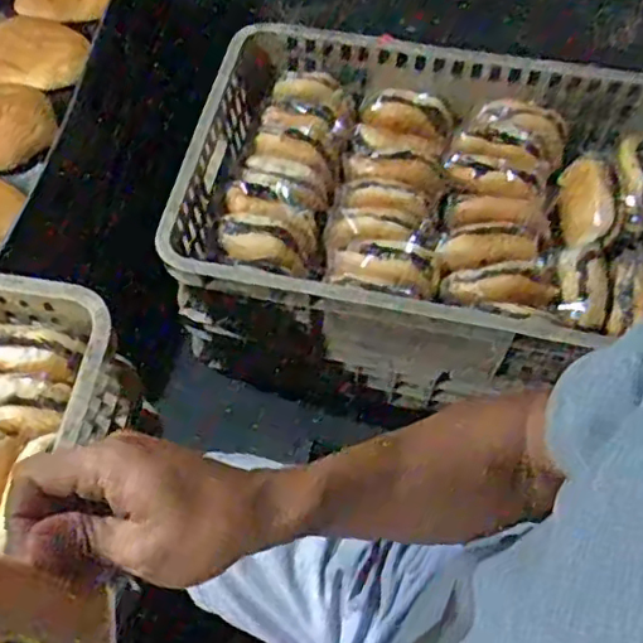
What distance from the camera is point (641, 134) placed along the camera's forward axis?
994 mm

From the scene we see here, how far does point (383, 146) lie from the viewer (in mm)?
1035

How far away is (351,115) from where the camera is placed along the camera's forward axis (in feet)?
3.490

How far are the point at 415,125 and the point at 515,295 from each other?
29.9 cm

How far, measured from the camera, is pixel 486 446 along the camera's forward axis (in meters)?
0.422

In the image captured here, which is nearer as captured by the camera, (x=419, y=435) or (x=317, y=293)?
(x=419, y=435)

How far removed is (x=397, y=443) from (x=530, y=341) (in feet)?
1.471

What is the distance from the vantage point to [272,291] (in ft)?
2.819

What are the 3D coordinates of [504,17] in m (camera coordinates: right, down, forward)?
(0.226, -0.377, 0.955)

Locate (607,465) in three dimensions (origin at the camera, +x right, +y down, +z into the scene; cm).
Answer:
(12.8, 6.5, 33.9)

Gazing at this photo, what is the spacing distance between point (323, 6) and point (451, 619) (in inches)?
31.93

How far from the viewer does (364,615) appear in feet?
1.863

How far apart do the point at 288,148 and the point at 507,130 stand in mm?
304

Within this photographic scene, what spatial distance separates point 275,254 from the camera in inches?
37.17

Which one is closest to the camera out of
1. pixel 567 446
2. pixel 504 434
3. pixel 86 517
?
pixel 86 517

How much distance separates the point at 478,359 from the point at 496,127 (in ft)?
1.175

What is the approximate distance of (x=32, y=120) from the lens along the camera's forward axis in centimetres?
99.1

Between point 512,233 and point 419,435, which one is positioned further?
point 512,233

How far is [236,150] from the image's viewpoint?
1.033 metres

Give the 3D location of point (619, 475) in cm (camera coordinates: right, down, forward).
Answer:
(12.8, 6.7, 32.4)

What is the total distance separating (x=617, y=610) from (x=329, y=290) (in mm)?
589

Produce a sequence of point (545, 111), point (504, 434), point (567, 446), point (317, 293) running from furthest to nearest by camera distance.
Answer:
point (545, 111), point (317, 293), point (504, 434), point (567, 446)

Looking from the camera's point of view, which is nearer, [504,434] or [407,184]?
[504,434]
